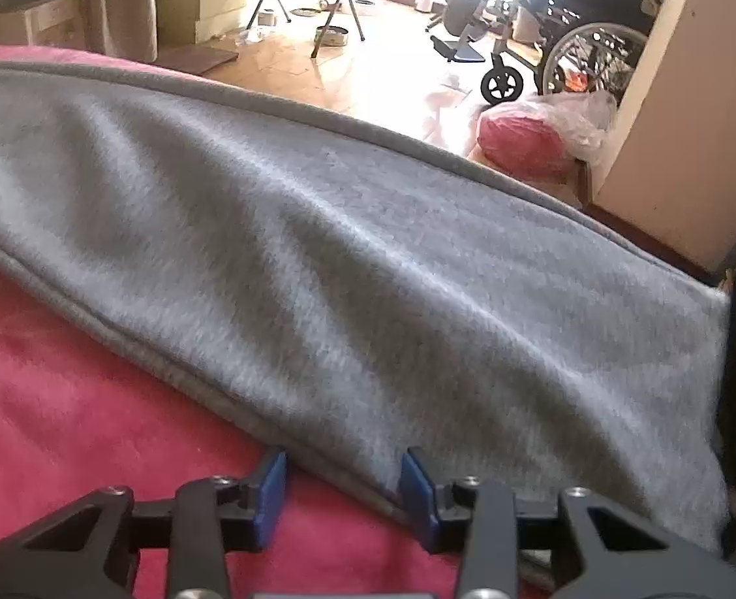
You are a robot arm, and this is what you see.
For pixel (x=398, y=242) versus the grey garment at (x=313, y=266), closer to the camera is the grey garment at (x=313, y=266).
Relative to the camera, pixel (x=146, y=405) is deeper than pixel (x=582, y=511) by 8 cm.
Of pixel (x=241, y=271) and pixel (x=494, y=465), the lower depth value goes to pixel (x=494, y=465).
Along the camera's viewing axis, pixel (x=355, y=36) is 195 cm out.
